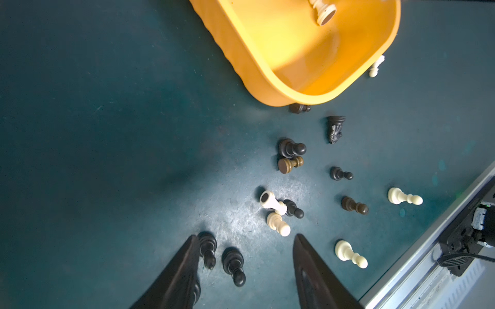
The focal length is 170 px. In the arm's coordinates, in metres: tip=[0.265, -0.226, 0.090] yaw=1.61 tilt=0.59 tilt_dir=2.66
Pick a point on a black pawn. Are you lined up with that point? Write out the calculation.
Black pawn: at (232, 256)
Where the gripper would land: (220, 207)
Gap right in the image ≈ 0.010 m
Gap up in the image ≈ -0.043 m
Image right, in the arm's axes = (cos(yaw), sin(yaw)) = (cos(1.61), sin(1.61)) = (-0.039, 0.999)
Image up, in the arm's axes = (-sin(yaw), cos(yaw)) = (-0.999, -0.039)
Move = gap right × image right + gap up × image up = 0.010 × (-0.039, 0.999) + (-0.043) × (-0.999, -0.039) = (0.043, 0.012) m
Goal = tip + move = (0.265, -0.226) + (0.043, 0.012) = (0.308, -0.214) m
Distance to move = √(0.043² + 0.012²) = 0.045 m
Lined up (within 0.02 m)? 0.045 ≥ 0.02, so no
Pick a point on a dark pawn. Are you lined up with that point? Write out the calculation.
Dark pawn: at (349, 205)
Where the gripper would land: (220, 207)
Gap right in the image ≈ 0.155 m
Gap up in the image ≈ -0.009 m
Image right, in the arm's axes = (cos(yaw), sin(yaw)) = (cos(1.61), sin(1.61)) = (-0.039, 0.999)
Image up, in the arm's axes = (-sin(yaw), cos(yaw)) = (-0.999, -0.039)
Move = gap right × image right + gap up × image up = 0.155 × (-0.039, 0.999) + (-0.009) × (-0.999, -0.039) = (0.003, 0.155) m
Goal = tip + move = (0.265, -0.226) + (0.003, 0.155) = (0.268, -0.071) m
Distance to move = √(0.003² + 0.155²) = 0.155 m
Lined up (within 0.02 m)? 0.155 ≥ 0.02, so no
